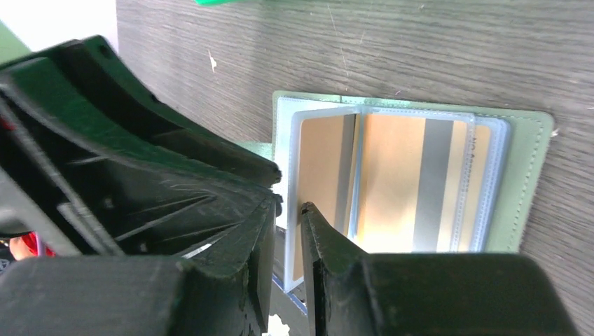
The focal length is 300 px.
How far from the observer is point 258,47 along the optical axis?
0.789ft

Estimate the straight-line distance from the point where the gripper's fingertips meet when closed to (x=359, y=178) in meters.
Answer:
0.058

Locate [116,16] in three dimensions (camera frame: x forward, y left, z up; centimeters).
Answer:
(48.8, 28.8, 25.4)

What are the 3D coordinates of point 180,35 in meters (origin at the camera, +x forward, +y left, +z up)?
(0.335, 0.126, 0.152)

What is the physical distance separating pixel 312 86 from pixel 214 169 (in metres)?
0.098

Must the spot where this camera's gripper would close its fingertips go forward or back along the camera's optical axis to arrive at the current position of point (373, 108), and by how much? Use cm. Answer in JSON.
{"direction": "forward", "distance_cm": 2.4}

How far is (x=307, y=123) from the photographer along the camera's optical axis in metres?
0.149

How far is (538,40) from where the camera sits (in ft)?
0.383

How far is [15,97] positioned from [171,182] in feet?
0.202

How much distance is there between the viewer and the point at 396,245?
0.584ft

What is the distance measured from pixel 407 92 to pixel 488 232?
0.079m

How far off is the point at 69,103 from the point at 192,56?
0.233 meters

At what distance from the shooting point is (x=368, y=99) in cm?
17.6

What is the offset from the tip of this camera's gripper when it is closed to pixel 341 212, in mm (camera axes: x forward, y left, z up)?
(35, -32, -7)

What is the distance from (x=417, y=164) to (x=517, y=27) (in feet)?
0.233

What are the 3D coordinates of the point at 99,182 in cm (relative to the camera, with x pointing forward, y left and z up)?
(13.2, 8.5, -0.5)

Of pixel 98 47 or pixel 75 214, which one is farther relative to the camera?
pixel 98 47

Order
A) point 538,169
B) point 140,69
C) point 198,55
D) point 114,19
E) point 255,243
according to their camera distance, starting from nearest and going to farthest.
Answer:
point 255,243
point 538,169
point 198,55
point 140,69
point 114,19

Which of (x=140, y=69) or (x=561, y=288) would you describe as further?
(x=140, y=69)

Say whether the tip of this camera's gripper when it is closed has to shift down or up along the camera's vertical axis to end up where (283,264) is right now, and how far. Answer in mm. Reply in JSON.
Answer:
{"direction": "down", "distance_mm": 65}

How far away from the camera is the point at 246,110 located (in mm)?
267

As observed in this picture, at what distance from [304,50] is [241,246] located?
0.159m

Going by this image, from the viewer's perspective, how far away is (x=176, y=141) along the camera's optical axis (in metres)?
0.162

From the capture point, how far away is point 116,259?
0.034 metres

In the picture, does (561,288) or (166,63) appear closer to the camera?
(561,288)

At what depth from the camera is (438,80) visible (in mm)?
147

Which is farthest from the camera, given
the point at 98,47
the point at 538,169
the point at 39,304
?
the point at 98,47
